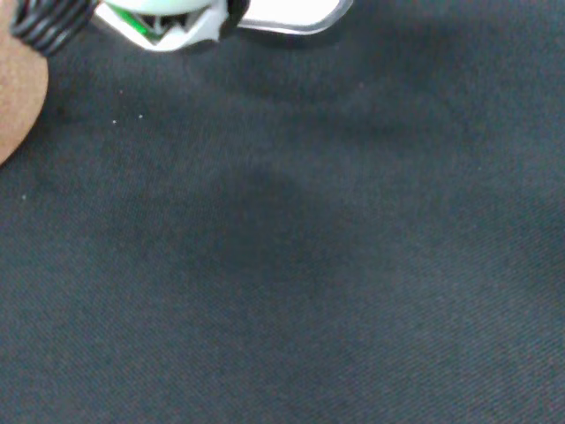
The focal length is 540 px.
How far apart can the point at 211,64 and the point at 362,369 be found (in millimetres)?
96

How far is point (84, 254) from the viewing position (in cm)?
13.0

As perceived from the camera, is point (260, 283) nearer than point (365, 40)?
Yes

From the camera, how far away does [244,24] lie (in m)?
0.164

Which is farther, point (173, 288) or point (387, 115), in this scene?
point (387, 115)

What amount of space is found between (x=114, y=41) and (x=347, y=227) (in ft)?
0.302

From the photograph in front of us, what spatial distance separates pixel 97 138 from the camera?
0.480ft

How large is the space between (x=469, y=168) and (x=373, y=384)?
6.1 centimetres

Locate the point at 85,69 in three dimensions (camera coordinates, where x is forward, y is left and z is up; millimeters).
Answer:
(158, 58, 42)

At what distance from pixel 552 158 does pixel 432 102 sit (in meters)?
0.034

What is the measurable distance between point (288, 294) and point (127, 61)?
8.7cm

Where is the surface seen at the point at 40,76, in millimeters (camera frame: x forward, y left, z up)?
(149, 67, 37)

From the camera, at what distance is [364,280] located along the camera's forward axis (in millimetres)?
125

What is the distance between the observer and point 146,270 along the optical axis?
127mm

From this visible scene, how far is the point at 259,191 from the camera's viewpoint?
0.137 metres

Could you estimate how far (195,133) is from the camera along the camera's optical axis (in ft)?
0.480

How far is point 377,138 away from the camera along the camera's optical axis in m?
0.144

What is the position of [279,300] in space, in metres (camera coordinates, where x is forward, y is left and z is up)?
(0.123, 0.001, -0.020)

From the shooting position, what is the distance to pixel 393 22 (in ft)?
0.542

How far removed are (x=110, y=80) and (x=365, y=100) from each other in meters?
0.073
